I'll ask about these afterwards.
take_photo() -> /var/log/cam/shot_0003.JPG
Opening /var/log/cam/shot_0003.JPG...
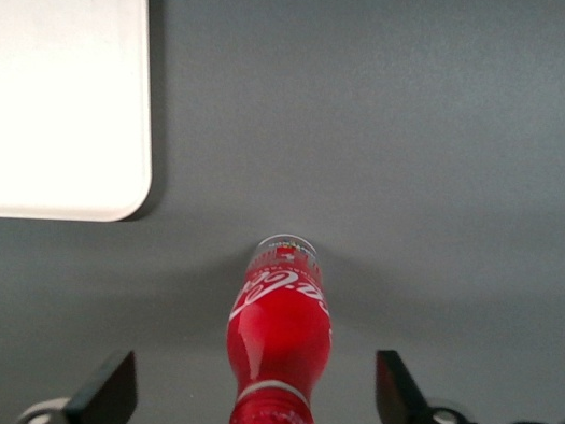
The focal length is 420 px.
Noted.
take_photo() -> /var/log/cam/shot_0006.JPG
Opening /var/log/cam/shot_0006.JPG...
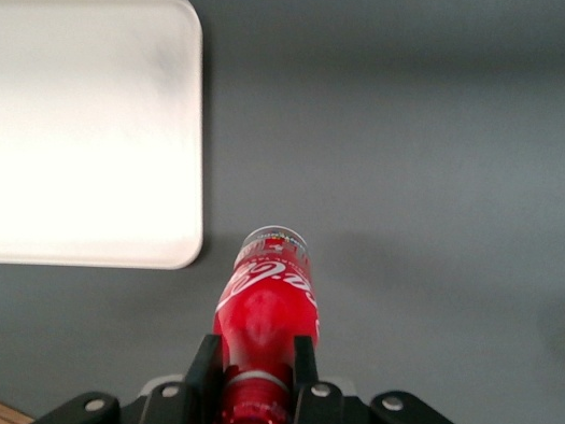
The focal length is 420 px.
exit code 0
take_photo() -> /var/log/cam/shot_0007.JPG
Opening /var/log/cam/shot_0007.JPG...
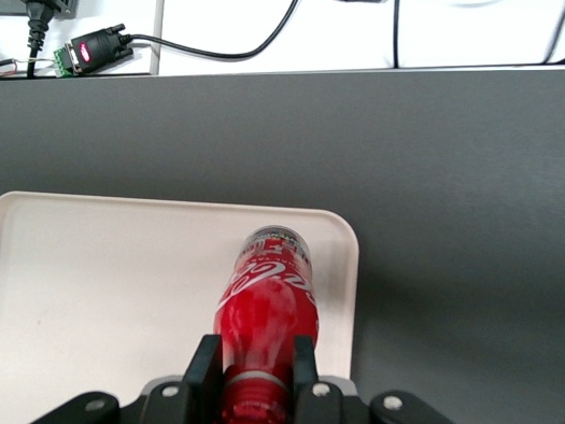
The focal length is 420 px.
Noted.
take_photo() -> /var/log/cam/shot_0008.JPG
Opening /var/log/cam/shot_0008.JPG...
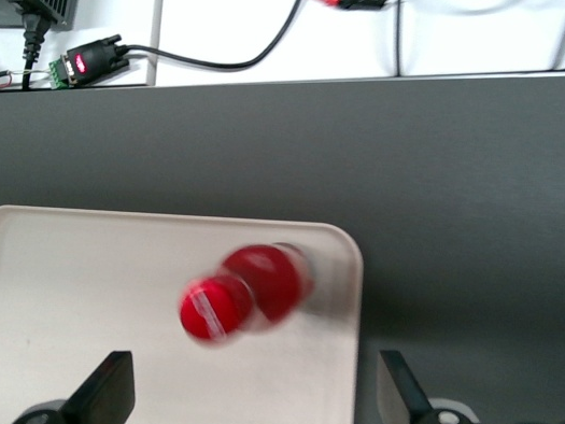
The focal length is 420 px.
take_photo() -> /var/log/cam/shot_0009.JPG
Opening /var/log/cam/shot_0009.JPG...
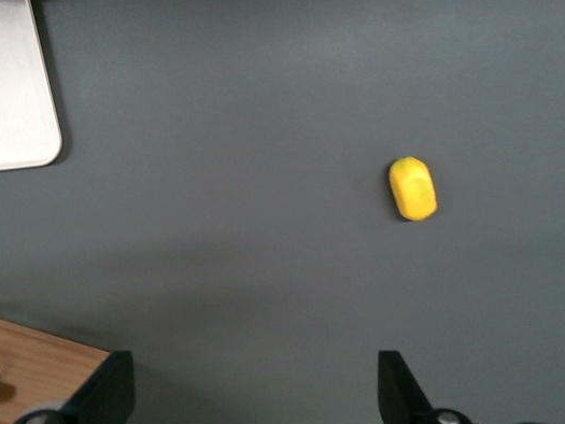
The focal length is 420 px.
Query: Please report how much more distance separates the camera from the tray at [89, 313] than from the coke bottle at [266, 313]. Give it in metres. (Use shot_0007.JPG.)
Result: By about 0.214 m.
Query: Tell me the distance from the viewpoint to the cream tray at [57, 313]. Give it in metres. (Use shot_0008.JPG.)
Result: About 0.378 m from the camera.
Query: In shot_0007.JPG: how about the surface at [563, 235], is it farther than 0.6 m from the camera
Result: no
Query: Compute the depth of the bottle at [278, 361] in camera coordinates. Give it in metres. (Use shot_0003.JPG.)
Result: It's 0.156 m away.
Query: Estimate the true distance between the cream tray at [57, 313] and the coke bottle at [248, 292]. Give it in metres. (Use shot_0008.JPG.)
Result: The distance is about 0.253 m.
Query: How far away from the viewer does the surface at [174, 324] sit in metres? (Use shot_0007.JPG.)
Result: The depth is 0.368 m.
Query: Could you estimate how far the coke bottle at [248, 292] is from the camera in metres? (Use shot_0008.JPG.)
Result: About 0.220 m from the camera.
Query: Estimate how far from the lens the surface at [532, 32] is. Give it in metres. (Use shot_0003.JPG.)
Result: About 0.273 m.
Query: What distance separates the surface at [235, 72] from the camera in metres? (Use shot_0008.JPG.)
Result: The surface at [235, 72] sits about 0.415 m away.
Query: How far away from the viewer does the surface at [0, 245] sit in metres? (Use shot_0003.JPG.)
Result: Maybe 0.298 m.
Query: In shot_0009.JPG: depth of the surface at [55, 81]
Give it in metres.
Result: Approximately 0.503 m.
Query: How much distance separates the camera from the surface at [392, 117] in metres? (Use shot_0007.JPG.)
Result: Looks like 0.356 m.
